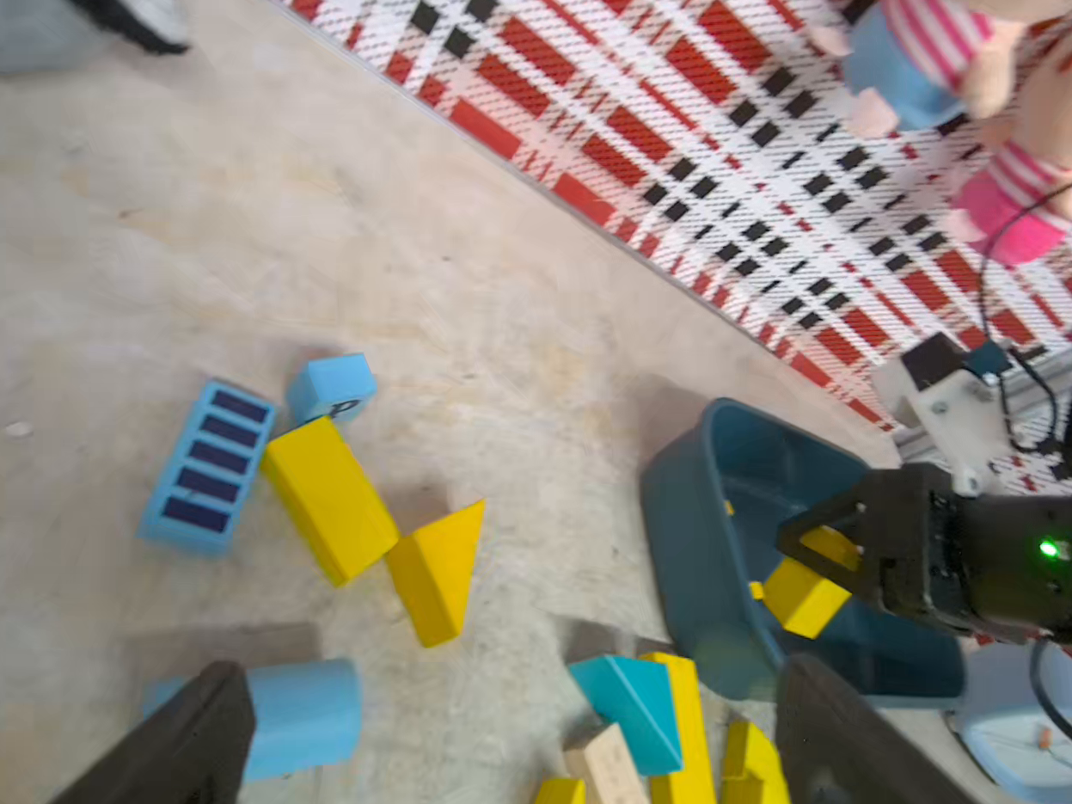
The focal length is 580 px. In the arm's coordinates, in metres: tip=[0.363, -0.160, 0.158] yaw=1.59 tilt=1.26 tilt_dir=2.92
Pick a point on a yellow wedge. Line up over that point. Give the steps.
Yellow wedge: pixel (438, 574)
Where the gripper would land: (261, 780)
Offset right in the picture: about 0.050 m
Offset up in the picture: about 0.068 m
Picture right, in the arm's axes = (cos(yaw), sin(yaw)) = (cos(1.59), sin(1.59)) = (-0.019, 1.000)
Picture up, in the arm's axes = (-sin(yaw), cos(yaw)) = (-1.000, -0.019)
Move = offset right * picture right + offset up * picture up = 0.050 * (-0.019, 1.000) + 0.068 * (-1.000, -0.019) = (-0.069, 0.049) m
Target = tip + move = (0.363, -0.160) + (-0.069, 0.049) = (0.294, -0.111) m
Length of the move = sqrt((-0.069)^2 + 0.049^2) = 0.085 m
Lined up to begin with (within 0.02 m)? 0.085 >= 0.02, so no
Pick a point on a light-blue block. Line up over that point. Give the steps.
Light-blue block: pixel (301, 716)
Where the gripper would land: (261, 780)
Offset right in the picture: about 0.006 m
Offset up in the picture: about 0.016 m
Picture right, in the arm's axes = (cos(yaw), sin(yaw)) = (cos(1.59), sin(1.59)) = (-0.019, 1.000)
Picture up, in the arm's axes = (-sin(yaw), cos(yaw)) = (-1.000, -0.019)
Move = offset right * picture right + offset up * picture up = 0.006 * (-0.019, 1.000) + 0.016 * (-1.000, -0.019) = (-0.016, 0.006) m
Target = tip + move = (0.363, -0.160) + (-0.016, 0.006) = (0.347, -0.154) m
Length of the move = sqrt((-0.016)^2 + 0.006^2) = 0.017 m
Lined up to begin with (within 0.02 m)? 0.017 < 0.02, so yes
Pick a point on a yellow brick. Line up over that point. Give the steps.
Yellow brick: pixel (327, 510)
Where the gripper would land: (261, 780)
Offset right in the picture: about 0.005 m
Offset up in the picture: about 0.085 m
Picture right, in the arm's axes = (cos(yaw), sin(yaw)) = (cos(1.59), sin(1.59)) = (-0.019, 1.000)
Picture up, in the arm's axes = (-sin(yaw), cos(yaw)) = (-1.000, -0.019)
Move = offset right * picture right + offset up * picture up = 0.005 * (-0.019, 1.000) + 0.085 * (-1.000, -0.019) = (-0.085, 0.003) m
Target = tip + move = (0.363, -0.160) + (-0.085, 0.003) = (0.278, -0.157) m
Length of the move = sqrt((-0.085)^2 + 0.003^2) = 0.085 m
Lined up to begin with (within 0.02 m)? 0.085 >= 0.02, so no
